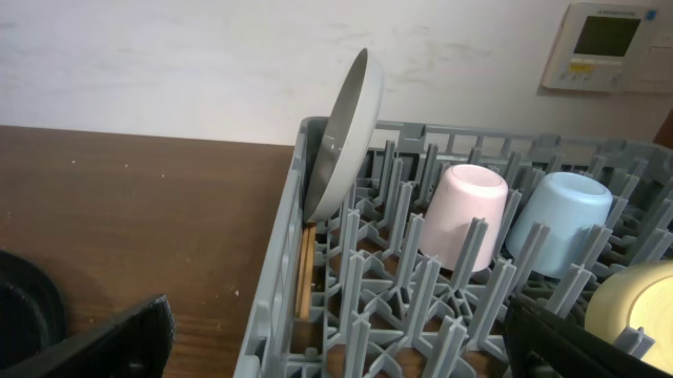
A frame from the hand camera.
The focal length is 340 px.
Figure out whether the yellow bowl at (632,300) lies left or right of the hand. Right.
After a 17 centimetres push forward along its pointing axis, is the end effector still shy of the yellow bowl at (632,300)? No.
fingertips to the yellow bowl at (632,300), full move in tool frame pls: 18.8 centimetres right / 8.3 centimetres down / 9.4 centimetres forward.
